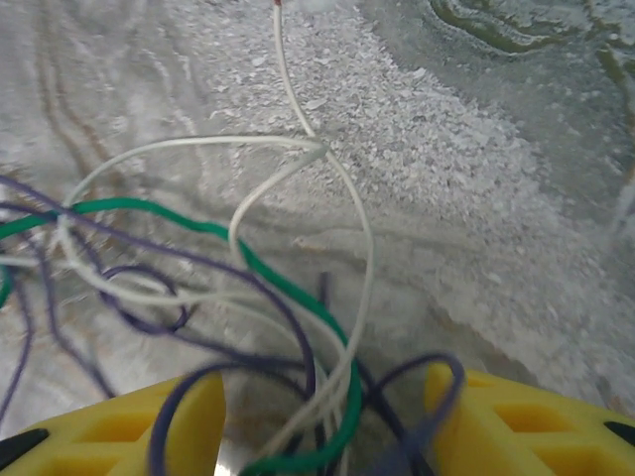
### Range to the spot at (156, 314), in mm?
112 mm, roughly.

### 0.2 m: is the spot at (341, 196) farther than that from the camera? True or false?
False.

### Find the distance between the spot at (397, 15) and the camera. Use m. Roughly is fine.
I'd say 0.11 m.

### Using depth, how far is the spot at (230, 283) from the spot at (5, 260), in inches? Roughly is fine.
3 in

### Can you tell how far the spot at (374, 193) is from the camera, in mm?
Maybe 104 mm.

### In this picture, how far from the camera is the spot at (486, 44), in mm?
It's 103 mm away.

